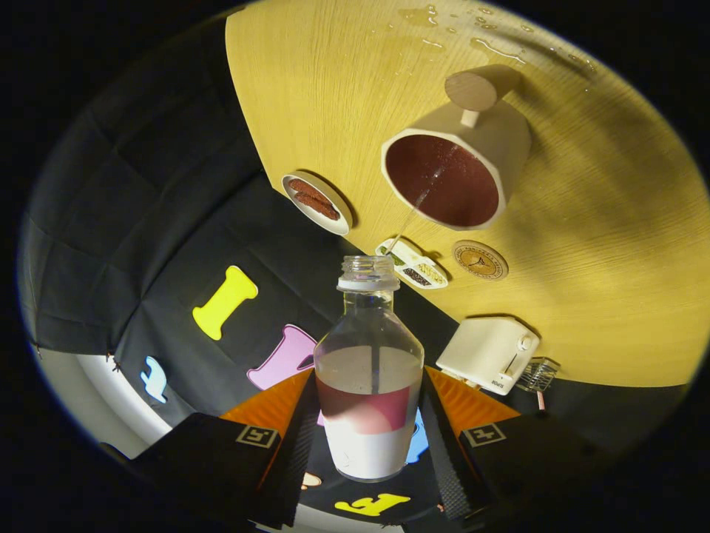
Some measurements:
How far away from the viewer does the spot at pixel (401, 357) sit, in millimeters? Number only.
108
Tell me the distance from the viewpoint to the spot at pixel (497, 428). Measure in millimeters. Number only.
58
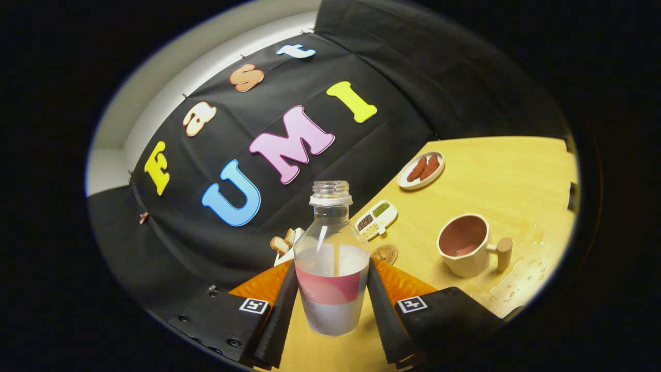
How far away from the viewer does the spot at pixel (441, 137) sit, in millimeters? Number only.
892
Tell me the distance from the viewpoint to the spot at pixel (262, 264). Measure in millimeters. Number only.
730
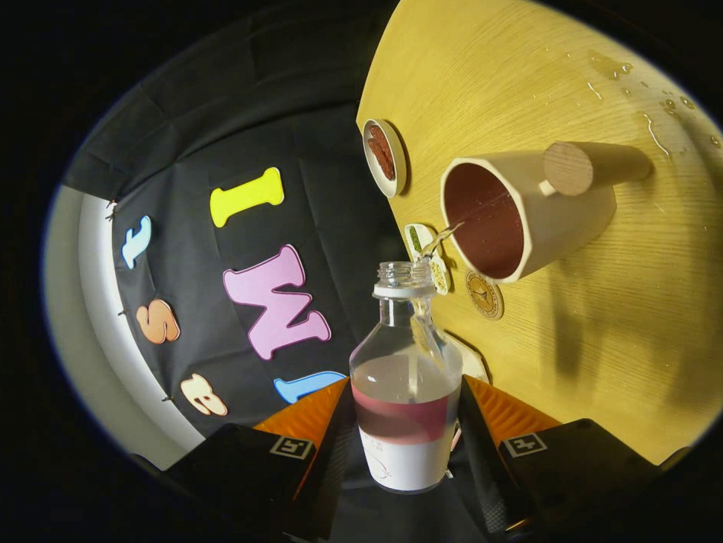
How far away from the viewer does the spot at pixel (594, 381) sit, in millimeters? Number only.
166
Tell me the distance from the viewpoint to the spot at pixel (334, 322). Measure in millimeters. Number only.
753
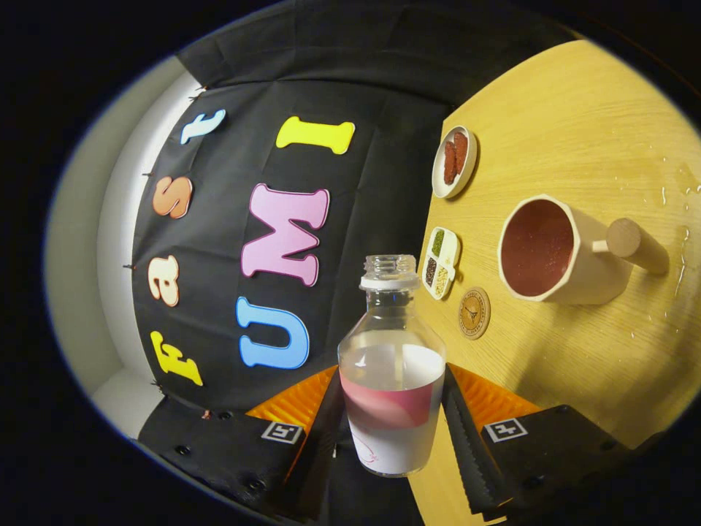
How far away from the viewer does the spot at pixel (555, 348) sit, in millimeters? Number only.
179
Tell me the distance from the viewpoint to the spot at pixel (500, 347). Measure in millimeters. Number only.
275
